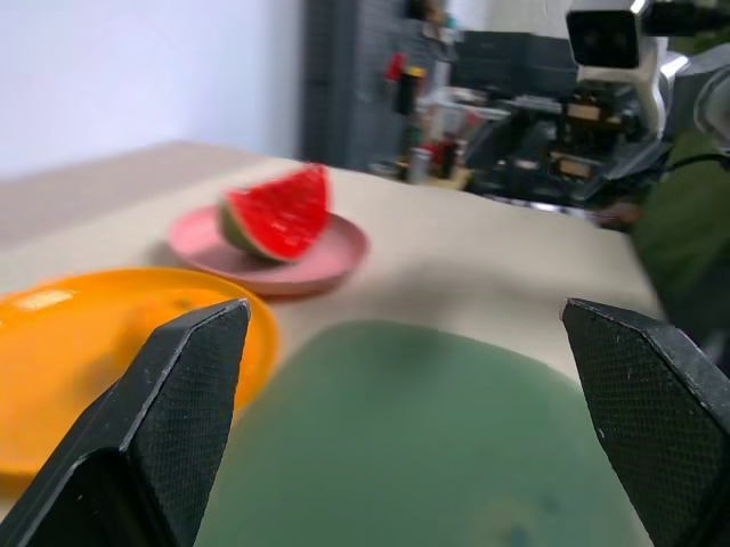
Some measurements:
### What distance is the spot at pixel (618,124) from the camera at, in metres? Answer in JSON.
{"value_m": 0.266}

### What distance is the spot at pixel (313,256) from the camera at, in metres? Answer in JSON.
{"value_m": 0.456}

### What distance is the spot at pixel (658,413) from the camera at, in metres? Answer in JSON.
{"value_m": 0.069}

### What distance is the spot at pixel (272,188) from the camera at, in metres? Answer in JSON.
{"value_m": 0.423}

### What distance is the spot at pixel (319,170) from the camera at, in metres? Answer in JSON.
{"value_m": 0.487}

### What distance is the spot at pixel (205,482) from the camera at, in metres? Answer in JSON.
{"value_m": 0.076}

